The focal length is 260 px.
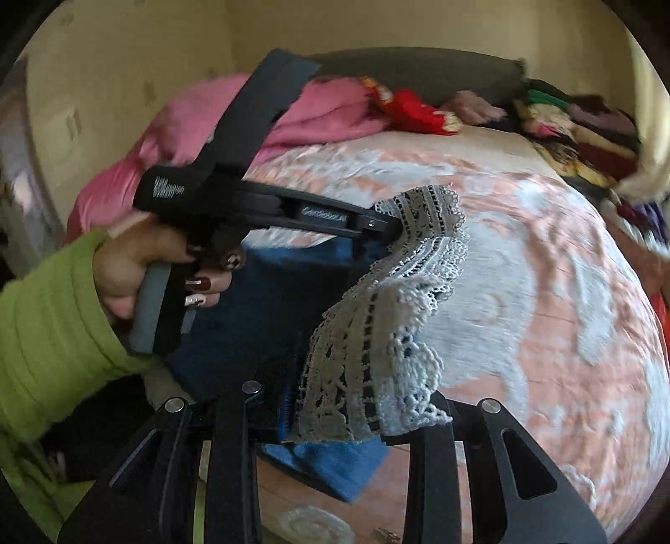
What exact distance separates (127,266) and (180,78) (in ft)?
8.791

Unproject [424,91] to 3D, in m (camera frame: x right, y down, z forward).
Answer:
(0.670, -1.333, 1.424)

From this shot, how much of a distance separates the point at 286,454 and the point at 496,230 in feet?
1.226

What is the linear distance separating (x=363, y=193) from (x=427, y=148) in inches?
18.01

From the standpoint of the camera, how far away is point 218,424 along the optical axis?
0.059m

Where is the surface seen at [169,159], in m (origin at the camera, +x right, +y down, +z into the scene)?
(-0.404, -0.288, 0.497)

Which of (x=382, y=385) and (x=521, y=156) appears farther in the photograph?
(x=521, y=156)

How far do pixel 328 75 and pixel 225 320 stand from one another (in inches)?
89.09

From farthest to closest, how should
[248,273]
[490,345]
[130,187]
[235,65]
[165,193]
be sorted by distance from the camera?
[235,65], [130,187], [248,273], [490,345], [165,193]

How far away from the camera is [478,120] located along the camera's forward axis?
1158 millimetres

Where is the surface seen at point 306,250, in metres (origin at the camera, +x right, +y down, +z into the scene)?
(-0.029, -0.027, 0.284)

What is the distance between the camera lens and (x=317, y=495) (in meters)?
0.130

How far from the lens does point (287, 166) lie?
0.568 m

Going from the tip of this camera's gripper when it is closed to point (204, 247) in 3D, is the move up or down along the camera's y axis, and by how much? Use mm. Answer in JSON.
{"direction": "up", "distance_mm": 50}

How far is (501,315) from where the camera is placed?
203 mm

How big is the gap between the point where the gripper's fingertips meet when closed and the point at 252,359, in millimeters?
102

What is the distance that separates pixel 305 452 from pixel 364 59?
232.1cm

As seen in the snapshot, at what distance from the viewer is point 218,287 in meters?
0.152

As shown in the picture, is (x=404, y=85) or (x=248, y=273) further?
(x=404, y=85)

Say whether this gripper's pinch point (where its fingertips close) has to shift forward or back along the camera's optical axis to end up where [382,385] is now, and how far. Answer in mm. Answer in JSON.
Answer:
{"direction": "back", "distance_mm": 60}

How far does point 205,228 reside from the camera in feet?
0.369

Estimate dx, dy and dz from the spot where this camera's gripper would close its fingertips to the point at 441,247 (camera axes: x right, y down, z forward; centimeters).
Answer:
(6.3, -5.3, 1.2)

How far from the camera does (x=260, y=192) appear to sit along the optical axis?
10.5cm

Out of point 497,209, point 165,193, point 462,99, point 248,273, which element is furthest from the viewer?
point 462,99

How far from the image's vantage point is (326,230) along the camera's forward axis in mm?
121

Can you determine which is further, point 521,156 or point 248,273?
point 521,156

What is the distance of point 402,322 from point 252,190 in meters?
0.081
